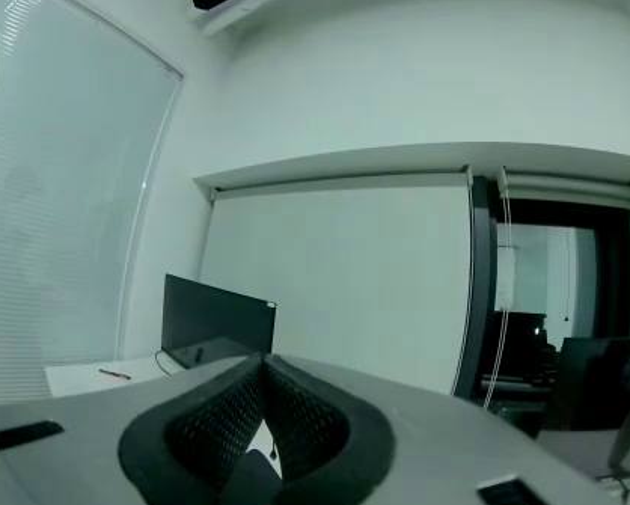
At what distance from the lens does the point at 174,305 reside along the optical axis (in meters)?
0.89

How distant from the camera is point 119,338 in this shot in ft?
2.88

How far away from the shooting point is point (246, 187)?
1206 millimetres

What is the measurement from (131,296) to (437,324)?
4.623ft

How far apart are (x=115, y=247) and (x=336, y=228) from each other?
108.9 centimetres

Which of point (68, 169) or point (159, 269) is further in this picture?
point (159, 269)

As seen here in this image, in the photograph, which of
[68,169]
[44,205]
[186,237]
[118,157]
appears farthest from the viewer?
[186,237]

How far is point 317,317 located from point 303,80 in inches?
46.86

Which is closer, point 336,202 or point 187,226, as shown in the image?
point 336,202

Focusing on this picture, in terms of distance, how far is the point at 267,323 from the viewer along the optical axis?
0.61 m

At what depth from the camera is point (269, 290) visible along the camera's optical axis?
1.07 m

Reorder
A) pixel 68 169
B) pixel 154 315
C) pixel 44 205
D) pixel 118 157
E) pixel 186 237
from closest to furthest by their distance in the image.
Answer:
pixel 44 205, pixel 68 169, pixel 118 157, pixel 154 315, pixel 186 237

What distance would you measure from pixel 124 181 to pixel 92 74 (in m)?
0.60

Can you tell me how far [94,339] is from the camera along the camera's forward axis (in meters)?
0.75

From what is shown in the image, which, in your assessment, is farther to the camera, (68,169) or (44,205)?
(68,169)

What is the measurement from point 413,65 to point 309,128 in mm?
563

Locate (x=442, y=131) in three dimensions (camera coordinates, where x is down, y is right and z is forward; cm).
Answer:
(-42.5, 48.4, 76.0)

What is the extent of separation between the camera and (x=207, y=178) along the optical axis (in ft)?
3.80

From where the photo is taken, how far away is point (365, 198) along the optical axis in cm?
97.4

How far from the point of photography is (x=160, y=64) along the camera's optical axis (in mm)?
920

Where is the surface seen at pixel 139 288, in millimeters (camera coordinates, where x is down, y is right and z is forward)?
(211, -926, 979)

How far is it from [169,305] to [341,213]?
2.986ft

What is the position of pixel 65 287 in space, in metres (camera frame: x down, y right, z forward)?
(0.178, -1.076, 0.621)
